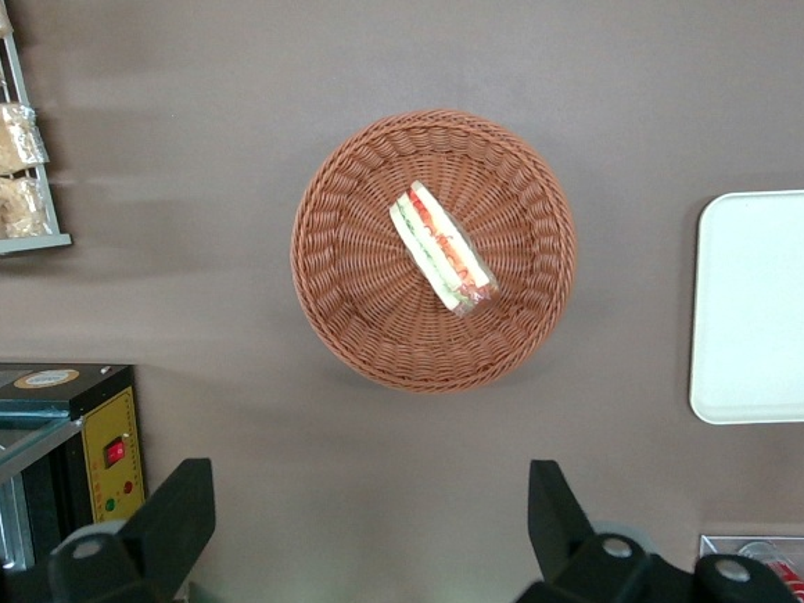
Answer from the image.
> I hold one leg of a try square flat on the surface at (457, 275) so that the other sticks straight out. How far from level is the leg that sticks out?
~56°.
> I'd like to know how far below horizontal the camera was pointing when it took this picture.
~78°.
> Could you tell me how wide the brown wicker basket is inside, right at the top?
~11 in.
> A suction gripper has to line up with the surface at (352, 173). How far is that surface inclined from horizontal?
~57°.
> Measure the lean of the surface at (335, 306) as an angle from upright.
~37°.
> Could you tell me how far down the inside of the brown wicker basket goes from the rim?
~2 in.
